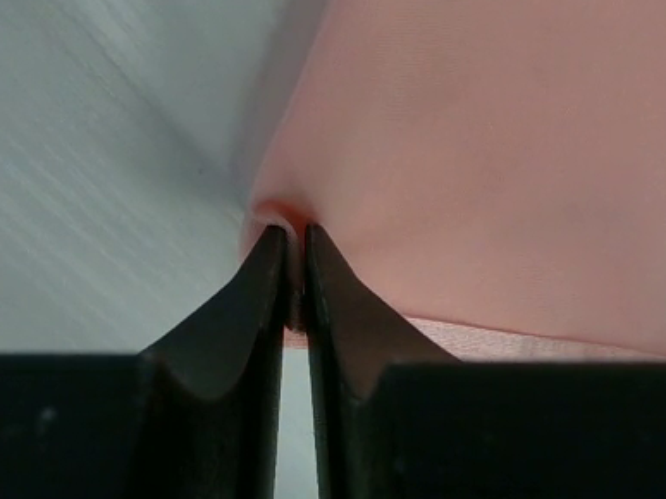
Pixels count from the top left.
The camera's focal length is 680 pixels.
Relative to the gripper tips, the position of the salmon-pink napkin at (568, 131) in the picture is higher.
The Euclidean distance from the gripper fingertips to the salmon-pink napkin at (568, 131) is 6.5 cm.
